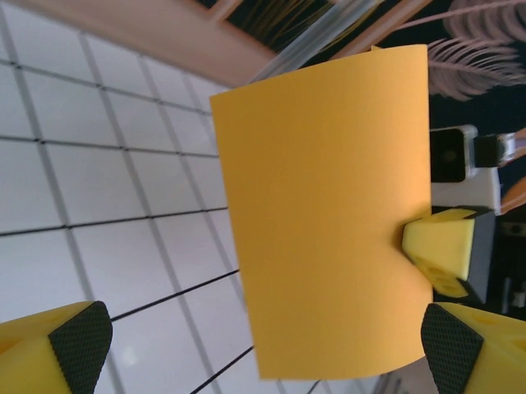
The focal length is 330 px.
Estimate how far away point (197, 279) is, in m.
0.412
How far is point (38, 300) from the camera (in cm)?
26.9
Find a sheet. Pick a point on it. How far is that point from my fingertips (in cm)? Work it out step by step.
Where the fingertips would meet: pixel (266, 317), depth ≈ 9.4 cm
Sheet: pixel (329, 213), depth ≈ 17.6 cm
Ahead = object depth - fingertip depth = 17.6 - 9.4 = 8.2 cm
Right of the fingertips ≈ 3.5 cm
Down from the fingertips ≈ -2.6 cm
Distance = √(ahead² + right² + down²) = √(8.2² + 3.5² + (-2.6)²) = 9.3 cm
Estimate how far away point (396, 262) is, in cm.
18.7
